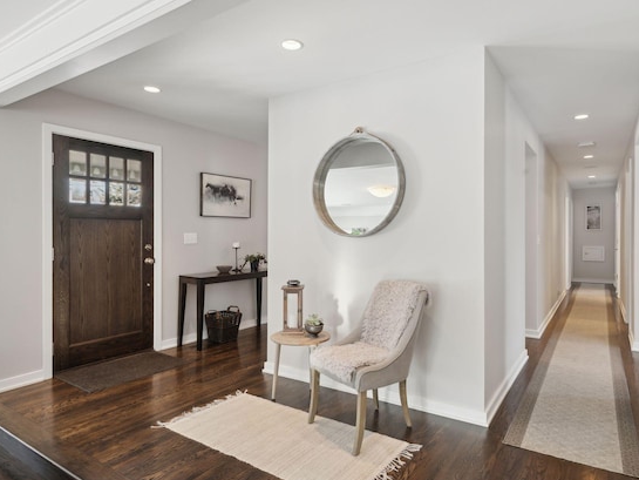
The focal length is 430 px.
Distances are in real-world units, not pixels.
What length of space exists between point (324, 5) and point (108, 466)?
2580 millimetres

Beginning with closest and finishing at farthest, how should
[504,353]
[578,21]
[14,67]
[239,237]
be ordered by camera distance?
[578,21] < [14,67] < [504,353] < [239,237]

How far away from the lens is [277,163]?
3.62m

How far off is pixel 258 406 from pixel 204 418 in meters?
0.36

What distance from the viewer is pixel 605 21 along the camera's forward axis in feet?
7.41

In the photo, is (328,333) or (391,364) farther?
(328,333)

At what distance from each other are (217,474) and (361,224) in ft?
5.90

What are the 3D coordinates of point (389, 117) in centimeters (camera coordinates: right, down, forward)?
(50, -86, 299)

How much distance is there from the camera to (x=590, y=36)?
243 centimetres

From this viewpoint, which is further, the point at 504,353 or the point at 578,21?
the point at 504,353

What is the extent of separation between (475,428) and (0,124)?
3.95 meters

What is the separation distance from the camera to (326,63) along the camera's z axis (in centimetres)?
292

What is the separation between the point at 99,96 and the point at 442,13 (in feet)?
9.73

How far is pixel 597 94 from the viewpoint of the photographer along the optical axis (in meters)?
3.40

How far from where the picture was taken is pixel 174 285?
454 centimetres

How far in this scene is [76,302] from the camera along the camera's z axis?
3.83 metres

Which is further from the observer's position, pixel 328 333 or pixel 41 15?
pixel 328 333

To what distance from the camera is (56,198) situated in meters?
3.65

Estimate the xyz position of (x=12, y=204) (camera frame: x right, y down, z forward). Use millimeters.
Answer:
(-2341, -269, 3384)

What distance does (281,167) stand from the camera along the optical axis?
3591 millimetres

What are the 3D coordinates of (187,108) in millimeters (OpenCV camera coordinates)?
(-1221, -1216, 4019)

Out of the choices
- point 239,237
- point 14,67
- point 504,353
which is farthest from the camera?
point 239,237

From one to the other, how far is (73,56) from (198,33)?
67 centimetres
